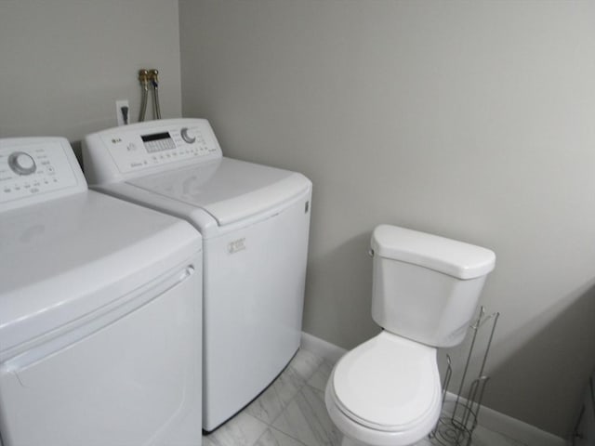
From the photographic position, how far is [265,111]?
6.30 feet

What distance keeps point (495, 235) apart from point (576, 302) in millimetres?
350

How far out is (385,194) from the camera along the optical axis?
5.78 ft

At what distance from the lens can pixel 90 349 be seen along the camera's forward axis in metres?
0.98

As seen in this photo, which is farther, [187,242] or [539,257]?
[539,257]

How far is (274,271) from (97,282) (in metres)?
0.79

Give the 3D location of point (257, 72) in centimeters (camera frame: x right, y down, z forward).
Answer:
(-17, -64, 188)

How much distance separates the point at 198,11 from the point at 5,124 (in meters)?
0.94

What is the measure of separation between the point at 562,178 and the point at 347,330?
109 centimetres

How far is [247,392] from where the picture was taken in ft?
5.76

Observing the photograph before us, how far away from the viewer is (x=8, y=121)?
4.80 feet

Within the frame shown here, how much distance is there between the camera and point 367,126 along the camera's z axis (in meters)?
1.72

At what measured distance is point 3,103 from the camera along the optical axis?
4.70 ft

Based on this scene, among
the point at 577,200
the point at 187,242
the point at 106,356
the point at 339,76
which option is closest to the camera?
the point at 106,356

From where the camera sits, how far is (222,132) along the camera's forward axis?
6.81 feet

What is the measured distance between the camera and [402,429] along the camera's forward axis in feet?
4.10

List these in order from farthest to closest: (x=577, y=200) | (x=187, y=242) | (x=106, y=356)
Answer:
(x=577, y=200), (x=187, y=242), (x=106, y=356)

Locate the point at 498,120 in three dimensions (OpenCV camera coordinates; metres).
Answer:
(0.68, -0.35, 1.48)

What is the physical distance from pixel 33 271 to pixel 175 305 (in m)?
0.38

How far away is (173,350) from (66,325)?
400 mm

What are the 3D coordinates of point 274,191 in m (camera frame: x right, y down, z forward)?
(-0.08, -0.11, 1.57)

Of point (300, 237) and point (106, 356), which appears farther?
point (300, 237)

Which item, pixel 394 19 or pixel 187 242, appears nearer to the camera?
pixel 187 242
